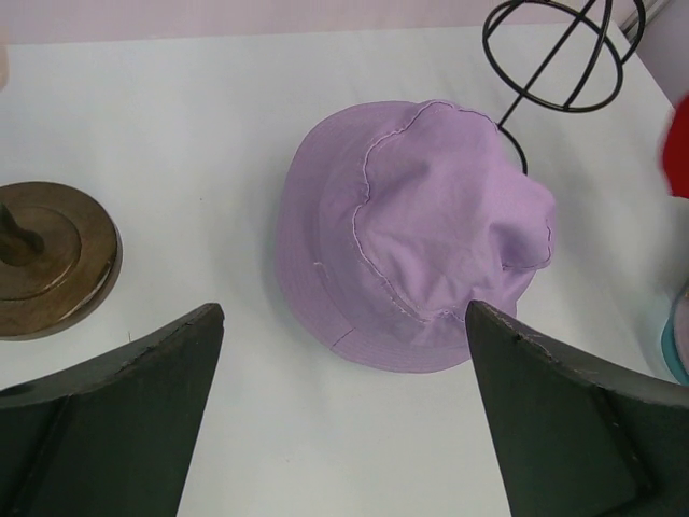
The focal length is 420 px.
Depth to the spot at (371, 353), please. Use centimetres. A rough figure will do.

roughly 33 centimetres

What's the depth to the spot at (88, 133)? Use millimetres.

roughly 465 millimetres

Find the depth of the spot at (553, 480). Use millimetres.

roughly 88 millimetres

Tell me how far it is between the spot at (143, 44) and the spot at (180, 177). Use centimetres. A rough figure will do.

roughly 20 centimetres

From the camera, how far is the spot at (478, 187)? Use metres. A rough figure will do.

roughly 0.23 metres

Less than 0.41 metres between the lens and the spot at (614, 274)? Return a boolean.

false

